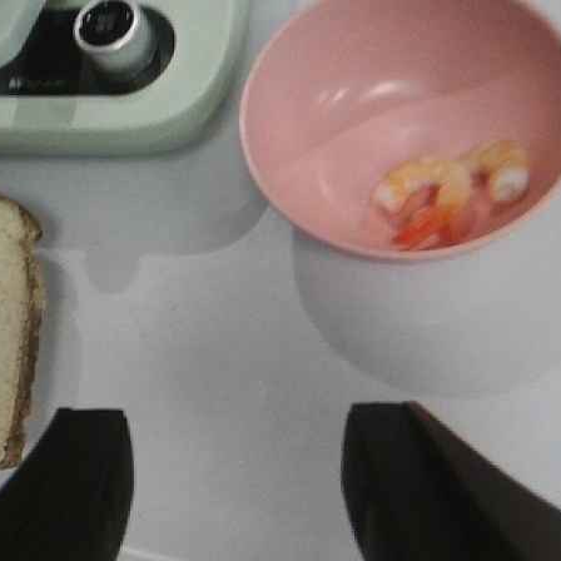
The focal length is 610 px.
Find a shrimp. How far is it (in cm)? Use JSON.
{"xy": [500, 159], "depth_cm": 26.8}
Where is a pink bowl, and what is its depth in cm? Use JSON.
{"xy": [367, 87], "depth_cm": 30.2}
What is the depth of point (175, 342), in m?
0.309
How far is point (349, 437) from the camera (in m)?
0.104
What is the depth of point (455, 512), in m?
0.079
